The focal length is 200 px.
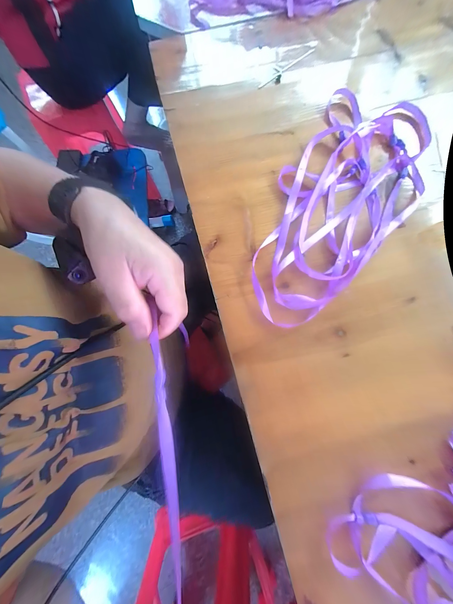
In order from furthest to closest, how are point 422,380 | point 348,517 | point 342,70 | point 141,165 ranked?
point 141,165 > point 342,70 > point 422,380 > point 348,517

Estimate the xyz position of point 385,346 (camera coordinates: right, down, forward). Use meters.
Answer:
(0.183, 0.051, 0.225)

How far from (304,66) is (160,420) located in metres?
0.53

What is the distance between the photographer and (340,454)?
201 millimetres

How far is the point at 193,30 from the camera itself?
338 mm

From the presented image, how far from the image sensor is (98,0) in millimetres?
479

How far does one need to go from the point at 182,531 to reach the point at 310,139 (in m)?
1.16

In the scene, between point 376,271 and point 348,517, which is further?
point 376,271

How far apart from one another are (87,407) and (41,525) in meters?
0.09

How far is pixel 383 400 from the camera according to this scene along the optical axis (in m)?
0.21

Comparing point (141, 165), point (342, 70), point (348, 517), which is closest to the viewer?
point (348, 517)

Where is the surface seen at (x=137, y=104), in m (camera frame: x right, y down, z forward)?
(-0.316, -0.700, 0.692)

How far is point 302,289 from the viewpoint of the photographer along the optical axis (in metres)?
0.24

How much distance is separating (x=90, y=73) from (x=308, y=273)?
0.94 meters

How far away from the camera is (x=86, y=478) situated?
21.0 centimetres

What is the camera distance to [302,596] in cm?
18.0

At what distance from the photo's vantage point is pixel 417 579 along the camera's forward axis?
7.17 inches

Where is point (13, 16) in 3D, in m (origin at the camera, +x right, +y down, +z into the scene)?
(-0.529, -0.710, 0.486)

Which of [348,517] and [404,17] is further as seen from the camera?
[404,17]

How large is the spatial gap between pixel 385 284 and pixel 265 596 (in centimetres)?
118.7

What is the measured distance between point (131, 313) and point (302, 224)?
0.23 m

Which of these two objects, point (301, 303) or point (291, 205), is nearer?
point (301, 303)

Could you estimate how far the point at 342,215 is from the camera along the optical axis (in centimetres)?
25.9
